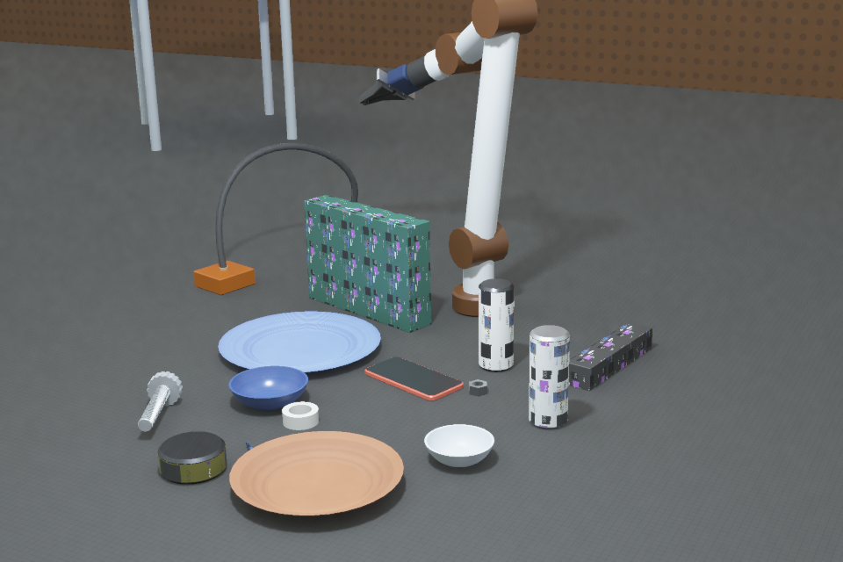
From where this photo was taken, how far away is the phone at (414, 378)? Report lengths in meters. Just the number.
1.74
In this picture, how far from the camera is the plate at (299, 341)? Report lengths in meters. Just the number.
1.90
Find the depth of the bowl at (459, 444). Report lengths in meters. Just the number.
1.54
